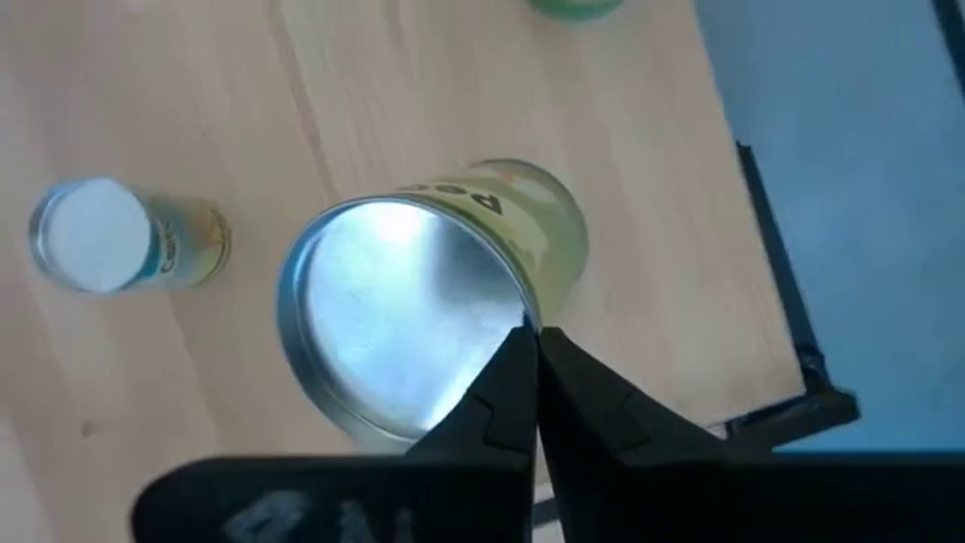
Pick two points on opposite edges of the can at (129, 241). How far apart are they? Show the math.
True size ≈ 5.9 cm
Endpoints: (129, 189), (129, 288)
Apparent size = 288 − 189 = 99 px
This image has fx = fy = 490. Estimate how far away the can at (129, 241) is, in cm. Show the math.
Distance = focal length × true size / apparent size = 490 × 5.9 / 99 = 29.2 cm
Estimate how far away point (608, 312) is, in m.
0.242
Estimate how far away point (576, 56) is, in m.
0.240
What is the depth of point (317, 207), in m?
0.380
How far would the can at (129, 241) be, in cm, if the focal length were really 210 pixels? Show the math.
Distance = focal length × true size / apparent size = 210 × 5.9 / 99 = 12.5 cm
